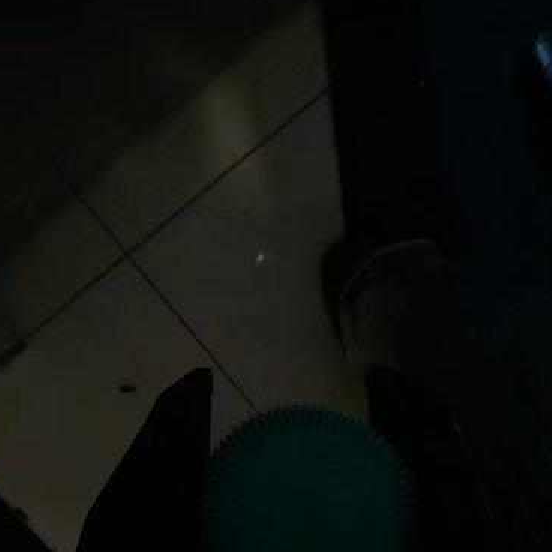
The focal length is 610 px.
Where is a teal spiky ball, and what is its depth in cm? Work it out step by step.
Position in the image: (309, 518)
Endpoints: (204, 525), (411, 525)
Span in pixels = 411 - 204 = 207 px
Actual span ≈ 2.6 cm
Depth = focal length * actual span / span in pixels = 610 * 2.6 / 207 = 7.7 cm
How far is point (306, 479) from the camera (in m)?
0.078
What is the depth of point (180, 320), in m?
0.638
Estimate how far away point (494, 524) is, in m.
0.070
